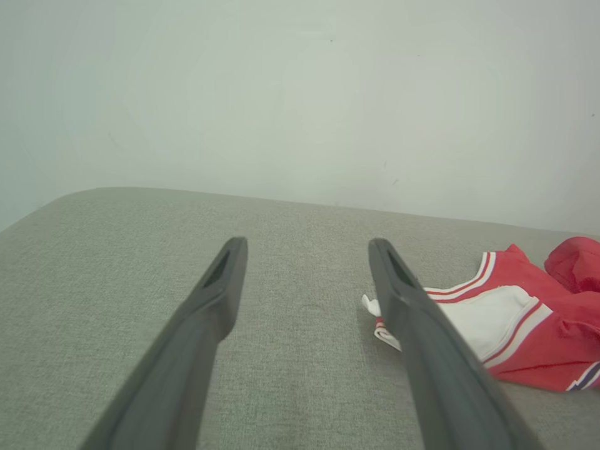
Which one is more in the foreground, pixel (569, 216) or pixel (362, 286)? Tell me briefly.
Pixel (362, 286) is closest.
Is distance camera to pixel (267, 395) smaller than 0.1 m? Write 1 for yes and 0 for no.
0
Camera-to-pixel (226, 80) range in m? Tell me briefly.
I'd estimate 0.549 m.
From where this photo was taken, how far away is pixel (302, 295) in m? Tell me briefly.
Maybe 0.274 m.
